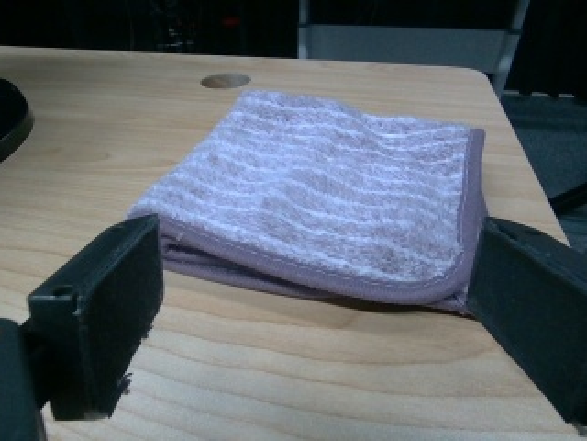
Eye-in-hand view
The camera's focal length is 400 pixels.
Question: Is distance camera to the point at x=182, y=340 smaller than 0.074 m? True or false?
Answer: False

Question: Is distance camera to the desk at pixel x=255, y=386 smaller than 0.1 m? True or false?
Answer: False

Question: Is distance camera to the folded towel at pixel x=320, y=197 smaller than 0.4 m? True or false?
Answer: True

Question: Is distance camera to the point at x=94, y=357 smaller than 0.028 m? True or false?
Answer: False

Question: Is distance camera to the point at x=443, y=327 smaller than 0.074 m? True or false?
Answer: False

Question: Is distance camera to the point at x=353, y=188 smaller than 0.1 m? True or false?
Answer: False

